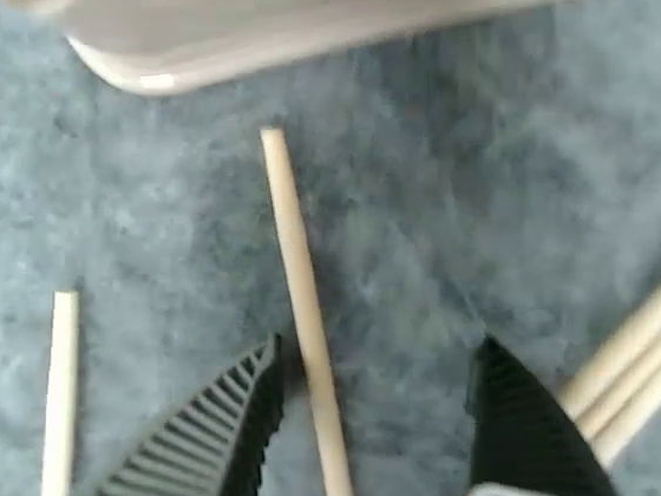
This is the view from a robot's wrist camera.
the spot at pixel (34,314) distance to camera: 12.6 cm.
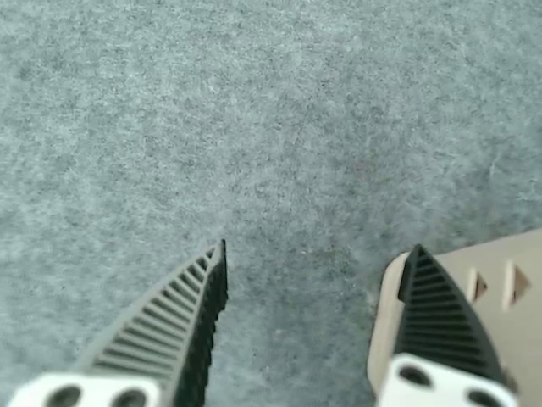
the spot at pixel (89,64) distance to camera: 18.3 cm.
